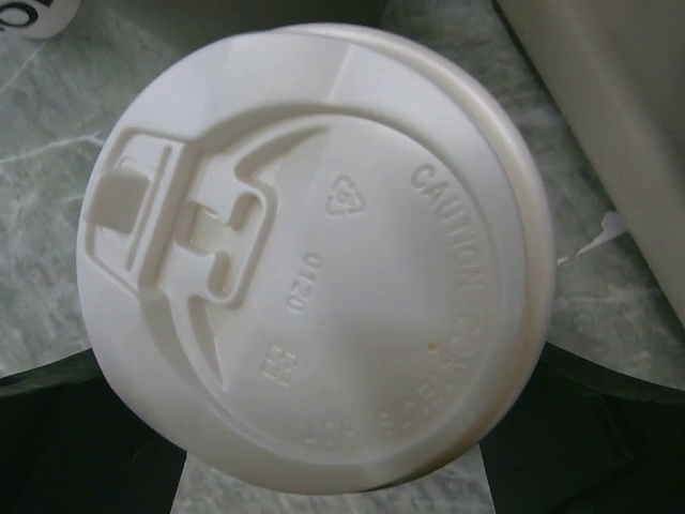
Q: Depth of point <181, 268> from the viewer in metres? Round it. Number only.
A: 0.08
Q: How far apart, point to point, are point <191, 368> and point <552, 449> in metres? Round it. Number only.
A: 0.07
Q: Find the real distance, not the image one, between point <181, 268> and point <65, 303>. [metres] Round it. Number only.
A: 0.20
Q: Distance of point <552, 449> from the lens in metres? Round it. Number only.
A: 0.08
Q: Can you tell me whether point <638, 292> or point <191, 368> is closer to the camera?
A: point <191, 368>
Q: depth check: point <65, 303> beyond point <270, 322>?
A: yes
